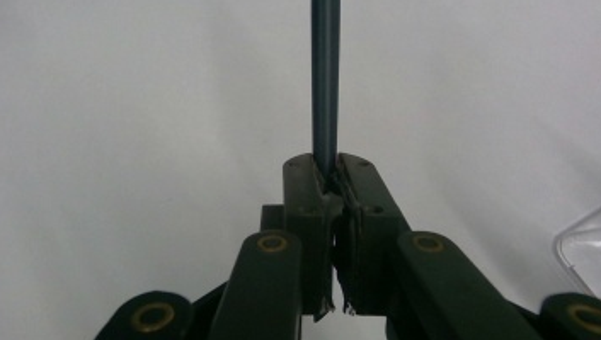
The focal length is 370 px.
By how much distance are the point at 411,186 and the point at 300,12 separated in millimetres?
117

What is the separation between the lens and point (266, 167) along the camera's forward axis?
0.185 meters

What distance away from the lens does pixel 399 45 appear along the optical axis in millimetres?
204

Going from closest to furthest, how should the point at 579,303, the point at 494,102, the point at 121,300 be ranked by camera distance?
the point at 579,303 < the point at 121,300 < the point at 494,102

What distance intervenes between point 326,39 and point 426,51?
0.436 ft

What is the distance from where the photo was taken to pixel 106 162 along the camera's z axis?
18.7 cm

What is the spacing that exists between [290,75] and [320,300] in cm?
14.4

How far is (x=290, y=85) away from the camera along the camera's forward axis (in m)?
0.198

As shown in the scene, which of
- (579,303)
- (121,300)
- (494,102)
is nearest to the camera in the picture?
(579,303)

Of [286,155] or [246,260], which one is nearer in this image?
[246,260]

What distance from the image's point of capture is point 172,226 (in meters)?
0.177

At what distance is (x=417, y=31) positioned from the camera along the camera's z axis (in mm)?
207

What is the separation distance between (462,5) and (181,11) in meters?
0.162

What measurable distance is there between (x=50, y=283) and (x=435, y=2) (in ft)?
0.817

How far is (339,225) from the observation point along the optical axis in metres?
0.090

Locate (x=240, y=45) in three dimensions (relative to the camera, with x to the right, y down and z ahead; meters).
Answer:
(-0.034, -0.070, 0.207)

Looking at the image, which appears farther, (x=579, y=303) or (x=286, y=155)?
(x=286, y=155)

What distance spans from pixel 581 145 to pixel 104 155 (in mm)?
240

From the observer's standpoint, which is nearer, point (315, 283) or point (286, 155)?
point (315, 283)

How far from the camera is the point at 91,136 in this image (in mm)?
192

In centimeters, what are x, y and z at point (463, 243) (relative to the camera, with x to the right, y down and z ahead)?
(7.5, 3.4, 17.2)

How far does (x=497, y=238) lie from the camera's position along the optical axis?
0.172 m

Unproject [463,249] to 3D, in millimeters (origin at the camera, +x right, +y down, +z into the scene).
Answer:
(75, 36, 171)
